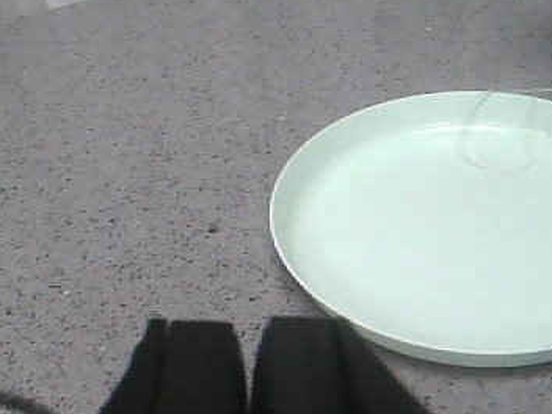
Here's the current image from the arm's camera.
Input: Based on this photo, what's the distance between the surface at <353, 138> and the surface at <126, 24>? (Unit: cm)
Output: About 26.2 centimeters
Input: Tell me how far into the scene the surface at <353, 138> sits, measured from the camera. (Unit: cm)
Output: About 41.9 centimeters
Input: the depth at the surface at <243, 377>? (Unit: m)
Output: About 0.104 meters
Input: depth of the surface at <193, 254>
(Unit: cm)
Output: About 38.0 centimeters
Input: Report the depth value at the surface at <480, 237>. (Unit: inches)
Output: About 14.3 inches
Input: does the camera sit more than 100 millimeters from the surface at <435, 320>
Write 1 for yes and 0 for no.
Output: 1
